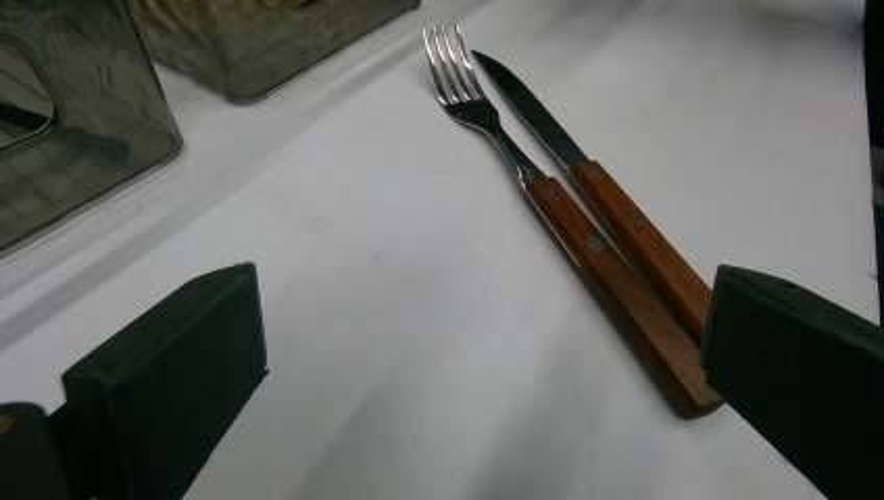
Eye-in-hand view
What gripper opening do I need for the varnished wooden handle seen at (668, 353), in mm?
It measures about 15 mm.

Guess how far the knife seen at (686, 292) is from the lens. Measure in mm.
146 mm.

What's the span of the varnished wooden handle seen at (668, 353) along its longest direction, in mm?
Looks like 95 mm.

